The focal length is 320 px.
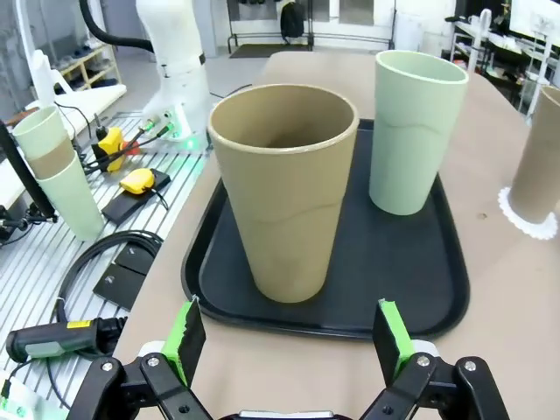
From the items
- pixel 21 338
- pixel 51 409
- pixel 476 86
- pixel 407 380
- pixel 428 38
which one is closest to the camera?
pixel 407 380

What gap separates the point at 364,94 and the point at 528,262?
0.417 meters

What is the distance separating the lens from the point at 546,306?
0.745ft

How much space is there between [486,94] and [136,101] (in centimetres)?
300.6

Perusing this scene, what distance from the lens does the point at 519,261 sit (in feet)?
0.889

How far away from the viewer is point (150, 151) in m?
0.682

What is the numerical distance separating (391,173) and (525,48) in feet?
9.918

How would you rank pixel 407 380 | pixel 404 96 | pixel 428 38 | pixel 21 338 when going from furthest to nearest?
pixel 428 38 → pixel 21 338 → pixel 404 96 → pixel 407 380

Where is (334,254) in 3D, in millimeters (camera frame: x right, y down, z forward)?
(51, 34, 294)

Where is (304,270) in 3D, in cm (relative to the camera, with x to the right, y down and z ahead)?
(1.7, 3.8, 22.4)

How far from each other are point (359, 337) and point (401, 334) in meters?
0.131

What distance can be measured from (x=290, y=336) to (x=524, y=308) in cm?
23.1

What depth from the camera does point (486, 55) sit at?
6.782 feet

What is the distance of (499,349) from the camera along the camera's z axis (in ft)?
0.687

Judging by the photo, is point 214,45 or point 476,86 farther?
point 214,45

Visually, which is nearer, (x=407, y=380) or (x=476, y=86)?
(x=407, y=380)

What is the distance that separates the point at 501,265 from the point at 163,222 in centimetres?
52.1

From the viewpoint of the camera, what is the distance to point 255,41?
3.638 m

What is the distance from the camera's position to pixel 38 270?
47.1 centimetres

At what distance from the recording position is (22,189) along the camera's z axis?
0.571m

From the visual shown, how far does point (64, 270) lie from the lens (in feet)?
1.548

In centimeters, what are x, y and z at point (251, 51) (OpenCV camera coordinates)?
(-36.5, -208.5, 353.6)

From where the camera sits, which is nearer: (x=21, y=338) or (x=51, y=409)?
(x=51, y=409)
